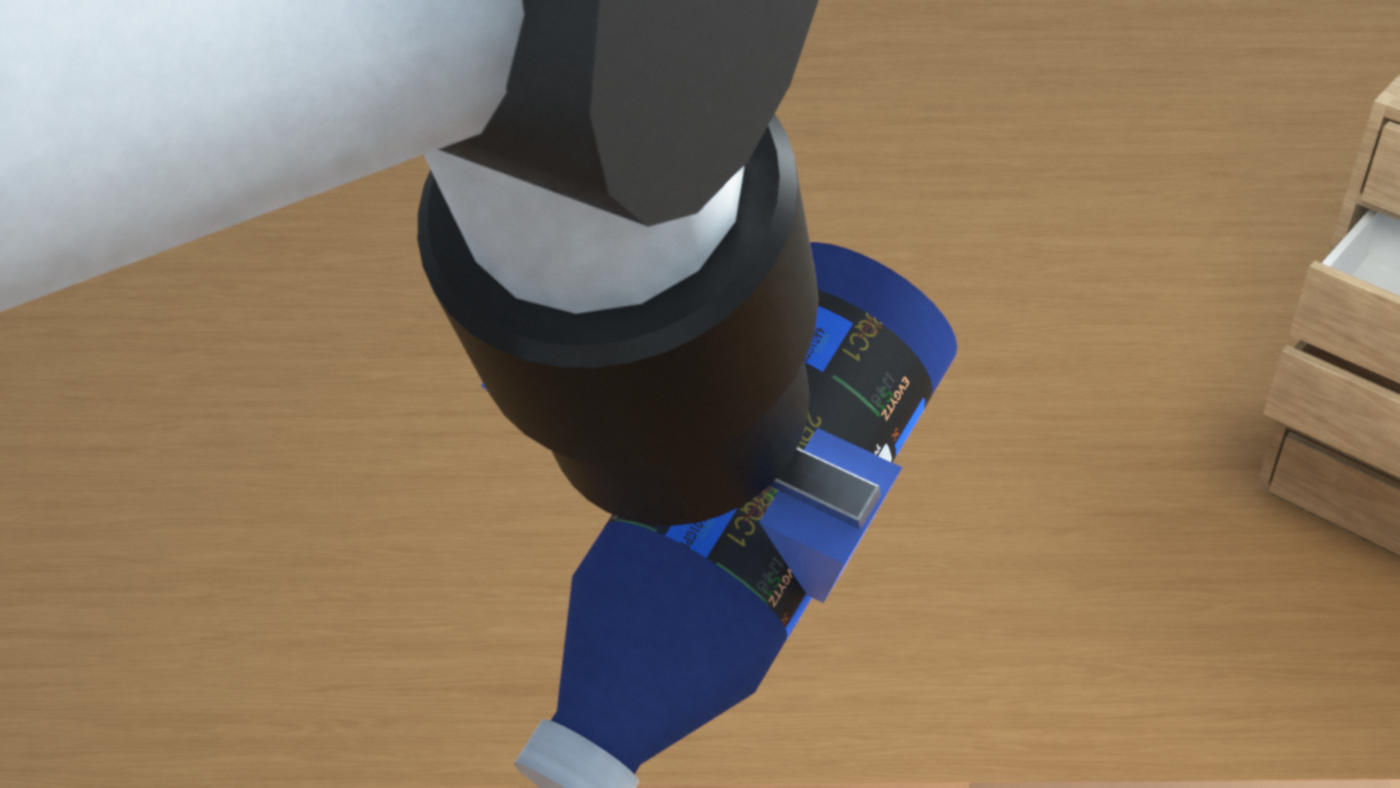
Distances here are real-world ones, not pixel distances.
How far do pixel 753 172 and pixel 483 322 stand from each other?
0.058 meters

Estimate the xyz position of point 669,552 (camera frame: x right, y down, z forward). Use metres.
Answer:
(-0.008, 0.040, 0.446)

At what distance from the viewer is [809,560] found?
0.415 meters

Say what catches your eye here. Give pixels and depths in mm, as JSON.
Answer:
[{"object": "bottle", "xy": [723, 578], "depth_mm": 444}]

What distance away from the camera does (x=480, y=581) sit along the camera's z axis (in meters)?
1.968

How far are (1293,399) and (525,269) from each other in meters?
1.625

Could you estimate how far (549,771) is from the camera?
0.437 m

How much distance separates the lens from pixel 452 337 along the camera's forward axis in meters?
2.277

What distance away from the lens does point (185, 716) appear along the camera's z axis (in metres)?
1.831

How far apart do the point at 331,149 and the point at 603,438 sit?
0.456ft

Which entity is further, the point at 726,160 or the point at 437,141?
the point at 726,160

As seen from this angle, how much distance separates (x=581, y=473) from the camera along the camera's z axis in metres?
0.386

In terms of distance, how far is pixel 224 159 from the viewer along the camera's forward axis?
0.197 metres

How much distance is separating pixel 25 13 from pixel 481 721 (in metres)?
1.708

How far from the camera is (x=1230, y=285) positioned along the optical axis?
235.4 cm

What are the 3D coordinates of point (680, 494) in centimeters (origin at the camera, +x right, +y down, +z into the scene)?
(-0.4, 2.2, 38.2)
